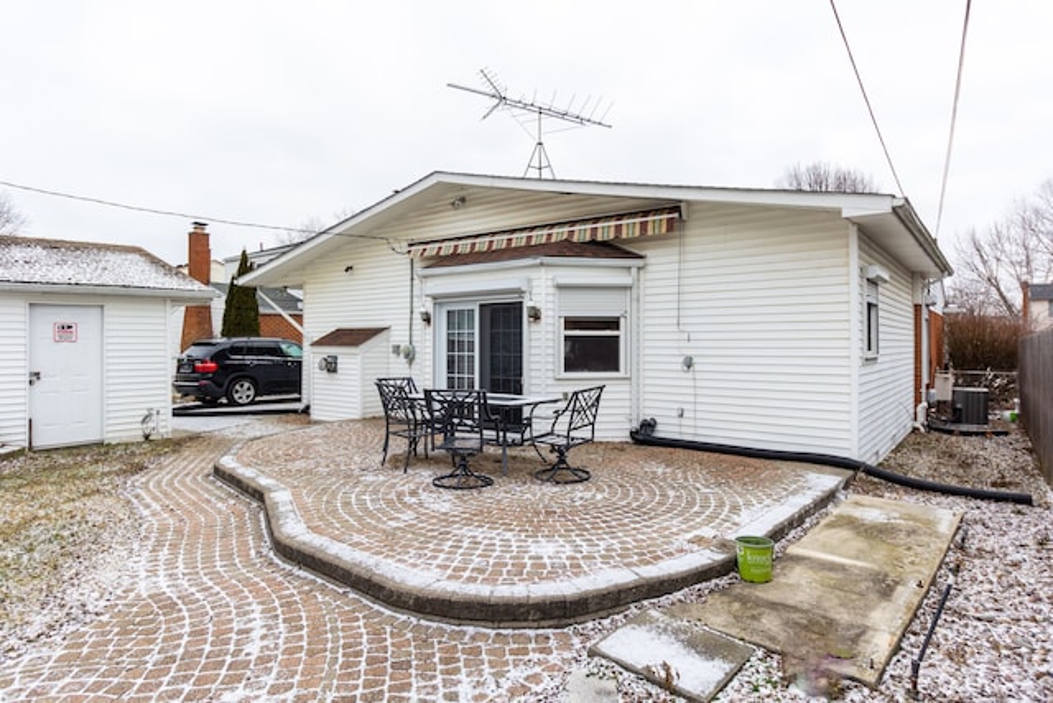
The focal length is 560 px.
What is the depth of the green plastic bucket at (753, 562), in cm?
343.2
